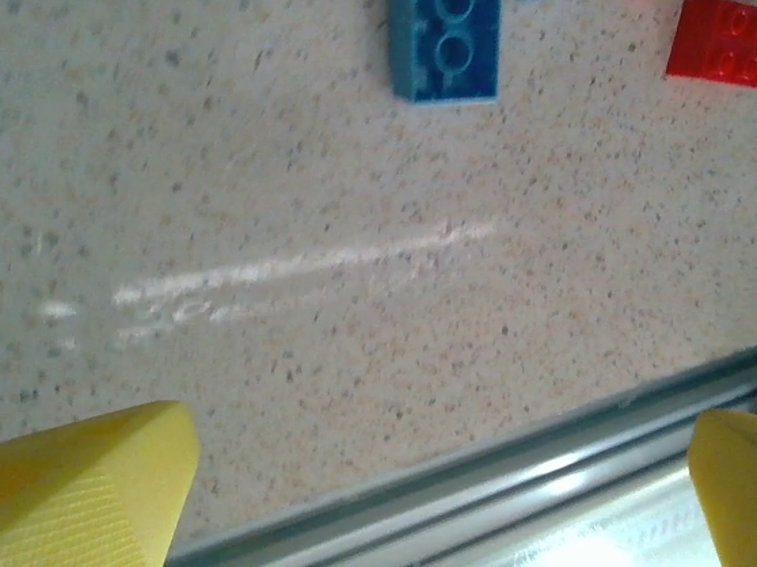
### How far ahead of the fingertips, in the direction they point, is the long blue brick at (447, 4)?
0.114m

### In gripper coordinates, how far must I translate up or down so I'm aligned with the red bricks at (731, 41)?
Up: 0.048m

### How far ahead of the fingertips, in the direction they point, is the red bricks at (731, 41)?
0.166m

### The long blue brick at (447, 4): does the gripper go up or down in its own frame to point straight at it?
Up

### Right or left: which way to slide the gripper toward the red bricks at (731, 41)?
Right

